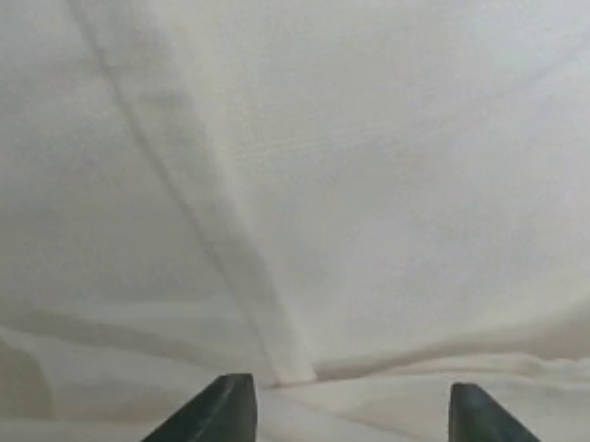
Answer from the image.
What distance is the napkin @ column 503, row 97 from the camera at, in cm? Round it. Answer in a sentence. Looking through the camera, the napkin @ column 503, row 97 is about 18 cm away.
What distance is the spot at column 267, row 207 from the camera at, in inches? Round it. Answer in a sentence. From the lens, the spot at column 267, row 207 is about 7 in away.
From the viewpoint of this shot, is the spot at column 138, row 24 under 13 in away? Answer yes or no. Yes.
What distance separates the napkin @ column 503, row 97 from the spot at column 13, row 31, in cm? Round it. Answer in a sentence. The distance of the napkin @ column 503, row 97 from the spot at column 13, row 31 is about 10 cm.
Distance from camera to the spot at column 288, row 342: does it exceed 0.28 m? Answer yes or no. No.
